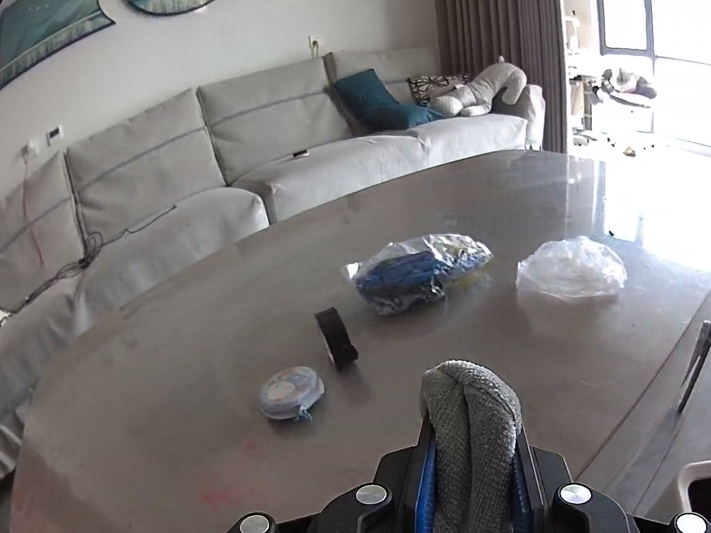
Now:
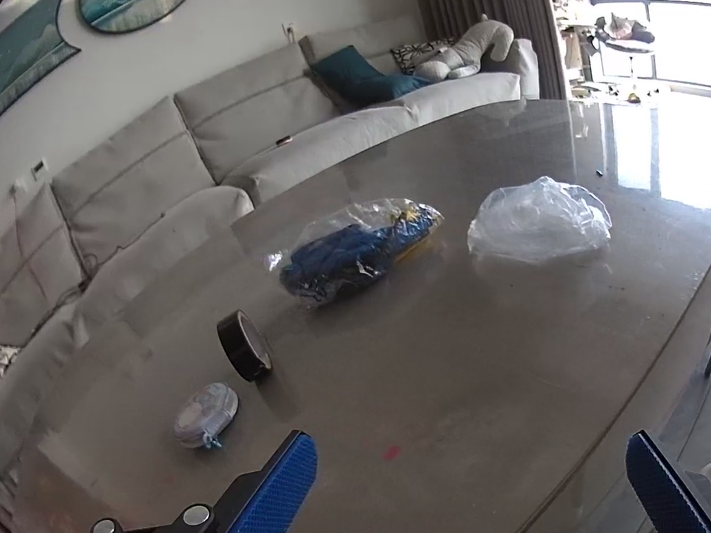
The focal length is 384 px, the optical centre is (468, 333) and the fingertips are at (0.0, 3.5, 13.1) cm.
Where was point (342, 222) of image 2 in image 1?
[416, 247]
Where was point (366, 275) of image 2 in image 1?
[435, 294]
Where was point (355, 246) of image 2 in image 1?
[430, 270]
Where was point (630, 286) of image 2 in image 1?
[638, 324]
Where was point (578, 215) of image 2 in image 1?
[605, 268]
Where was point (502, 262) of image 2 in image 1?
[540, 296]
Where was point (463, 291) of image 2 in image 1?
[509, 316]
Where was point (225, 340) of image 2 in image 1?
[326, 330]
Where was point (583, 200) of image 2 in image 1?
[609, 257]
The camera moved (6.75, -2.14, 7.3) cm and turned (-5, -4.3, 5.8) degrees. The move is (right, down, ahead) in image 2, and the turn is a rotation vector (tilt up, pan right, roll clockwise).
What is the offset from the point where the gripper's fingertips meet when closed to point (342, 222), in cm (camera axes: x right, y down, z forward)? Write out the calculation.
Match in image 1: (416, 247)
Lens distortion: too large to triangulate
Estimated depth ≈ 28.0 cm
Right of the camera ≈ -9.9 cm
Down from the camera ≈ -8.7 cm
From the fingertips = (right, down, depth) − fingertips = (-9.9, -8.7, 28.0) − (0.0, 3.5, 13.1) = (-9.9, -12.2, 14.9) cm
If I closed now, would that point be between the fingertips? no
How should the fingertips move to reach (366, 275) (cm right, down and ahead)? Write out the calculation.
Match in image 1: (435, 294)
Lens distortion: small
With the camera's turn undone = (435, 294) rotated by (5, 4.3, -5.8) degrees = (458, 262)
Disparity in x = 458 − 366 = 92 px
Pixels from centre = 458 − 468 = -10 px
Depth = (focal length × move right − pixels from centre × move ahead) ÷ disparity = (384 × 6.75 − (-10) × 7.3) ÷ 92 = (2592 − (-73)) ÷ 92 = 2665 ÷ 92 = 29.0 cm
Right of the camera ≈ -7.9 cm
Down from the camera ≈ -4.5 cm
From the fingertips = (right, down, depth) − fingertips = (-7.9, -4.5, 29.0) − (0.0, 3.5, 13.1) = (-7.9, -8.0, 15.9) cm
If I closed now, would that point be between the fingertips? no
